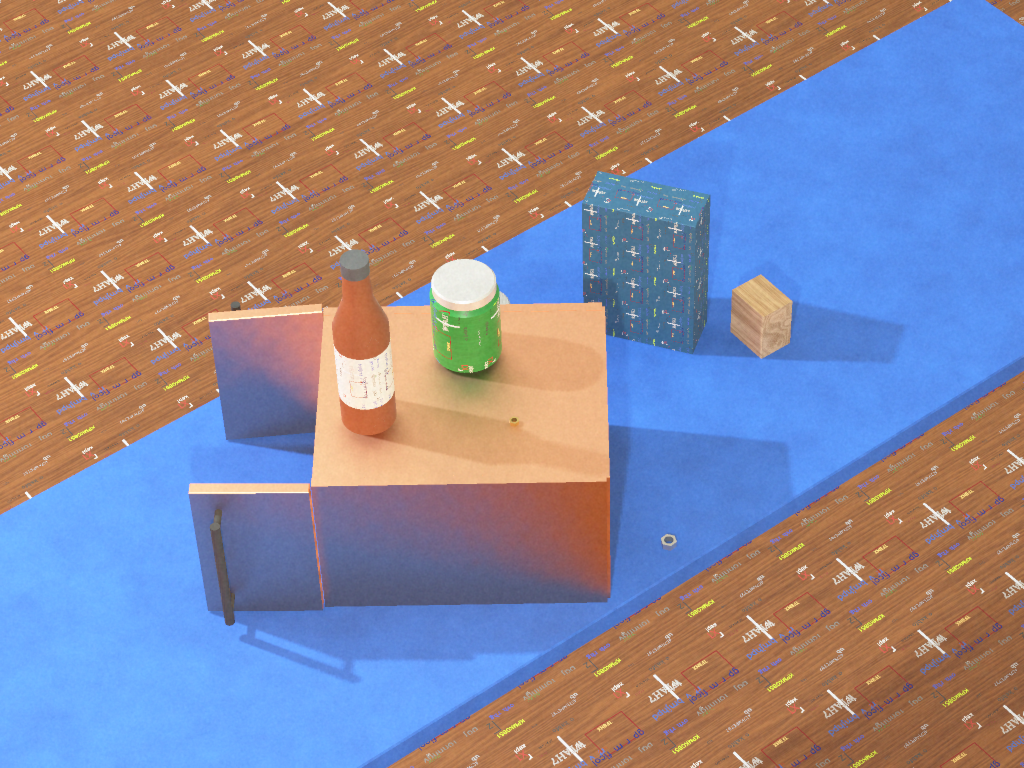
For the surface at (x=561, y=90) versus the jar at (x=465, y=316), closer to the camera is the jar at (x=465, y=316).
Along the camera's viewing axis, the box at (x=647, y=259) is 3.28 m out.
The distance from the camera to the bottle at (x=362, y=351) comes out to 2.92 m.
